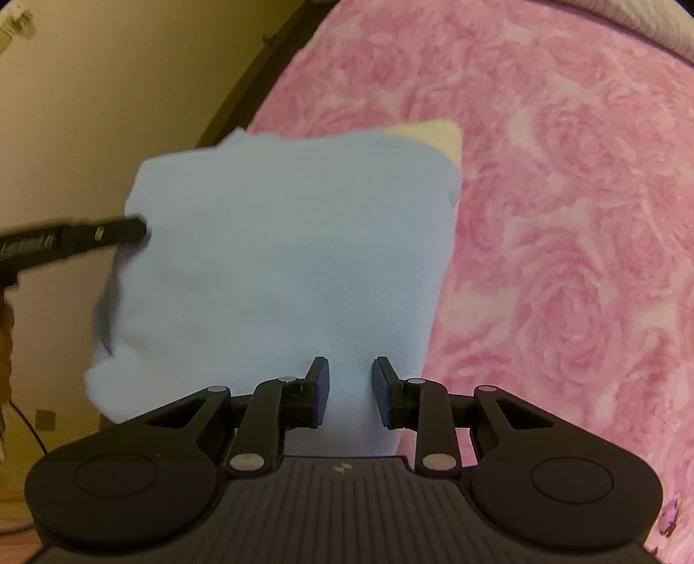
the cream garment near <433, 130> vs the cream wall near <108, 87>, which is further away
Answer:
cream wall
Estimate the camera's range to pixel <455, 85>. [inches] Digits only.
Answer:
11.7
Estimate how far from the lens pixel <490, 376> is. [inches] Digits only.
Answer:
8.5
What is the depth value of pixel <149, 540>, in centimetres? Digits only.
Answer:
3.2
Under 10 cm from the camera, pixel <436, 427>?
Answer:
yes
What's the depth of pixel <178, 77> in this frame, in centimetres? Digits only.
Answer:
90.8
